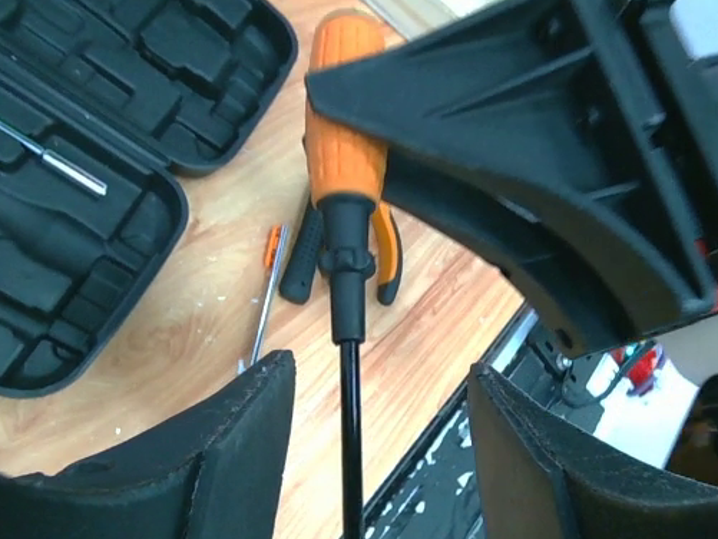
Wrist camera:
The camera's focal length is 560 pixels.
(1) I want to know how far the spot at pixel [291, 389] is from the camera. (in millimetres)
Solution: 138 millimetres
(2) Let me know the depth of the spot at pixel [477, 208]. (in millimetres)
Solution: 186 millimetres
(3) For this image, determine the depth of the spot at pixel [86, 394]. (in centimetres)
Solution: 29.9 centimetres
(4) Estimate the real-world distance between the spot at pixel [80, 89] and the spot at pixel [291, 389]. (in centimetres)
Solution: 25.4 centimetres
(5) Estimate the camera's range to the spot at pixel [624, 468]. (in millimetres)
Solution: 73 millimetres
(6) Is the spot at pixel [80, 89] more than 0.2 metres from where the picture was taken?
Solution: Yes
